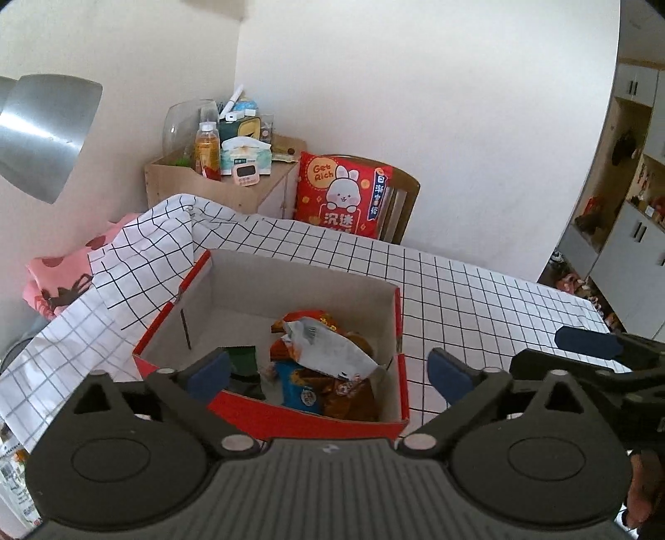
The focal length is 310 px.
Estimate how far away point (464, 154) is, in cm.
114.0
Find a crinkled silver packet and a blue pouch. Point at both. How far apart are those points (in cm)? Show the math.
Crinkled silver packet: pixel (332, 349), depth: about 34.5 cm
Blue pouch: pixel (301, 393), depth: about 35.4 cm
Difference in the image plane: about 6.9 cm
Depth difference = 35.4 - 34.5 = 0.9 cm
Distance = sqrt(difference in the image plane^2 + depth difference^2) = sqrt(6.9^2 + 0.9^2) = 7.0 cm
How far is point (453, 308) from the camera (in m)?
0.579
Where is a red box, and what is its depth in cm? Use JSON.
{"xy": [315, 420], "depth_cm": 25.8}
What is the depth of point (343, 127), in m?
1.163
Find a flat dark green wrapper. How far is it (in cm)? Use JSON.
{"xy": [243, 359], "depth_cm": 40.4}
